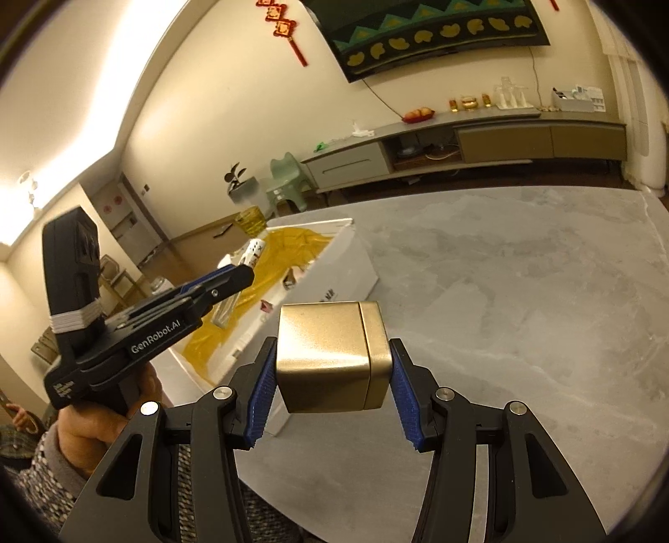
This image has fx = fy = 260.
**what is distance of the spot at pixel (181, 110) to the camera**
2198 mm

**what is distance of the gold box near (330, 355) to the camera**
107 mm

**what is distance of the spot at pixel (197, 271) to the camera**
2445 mm

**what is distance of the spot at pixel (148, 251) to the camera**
4622 mm

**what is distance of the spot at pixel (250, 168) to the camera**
2477 mm

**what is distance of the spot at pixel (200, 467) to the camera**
45 mm

